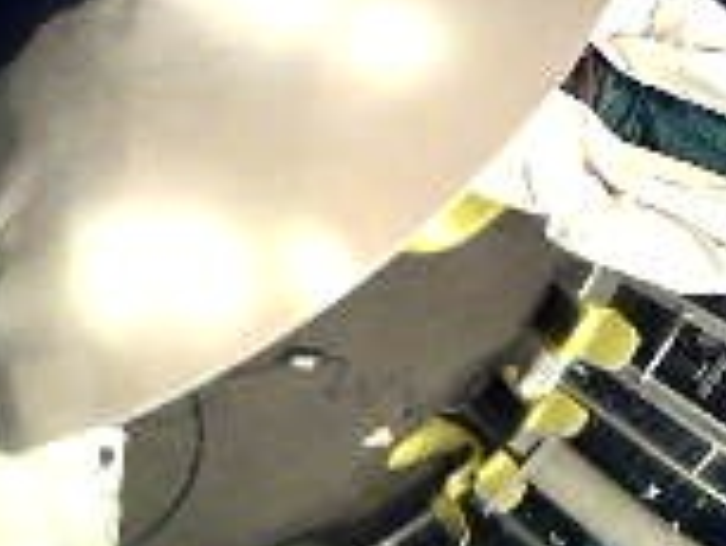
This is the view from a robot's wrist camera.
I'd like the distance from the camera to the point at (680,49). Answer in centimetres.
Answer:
33.9
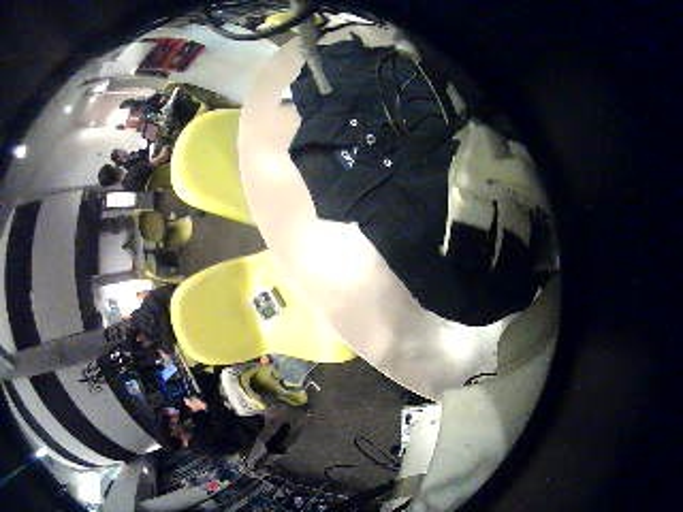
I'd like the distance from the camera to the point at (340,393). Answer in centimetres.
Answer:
106.4
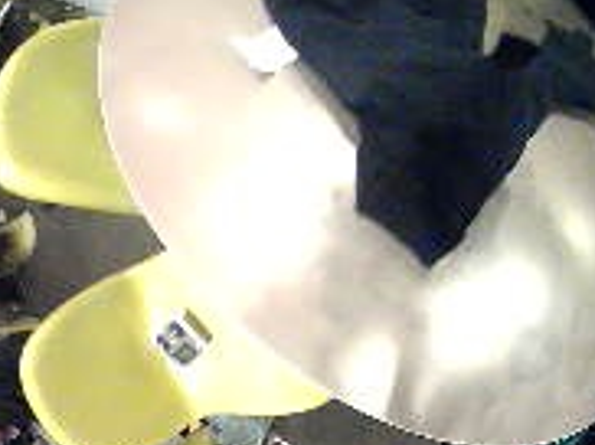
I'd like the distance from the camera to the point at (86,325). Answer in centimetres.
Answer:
41.1
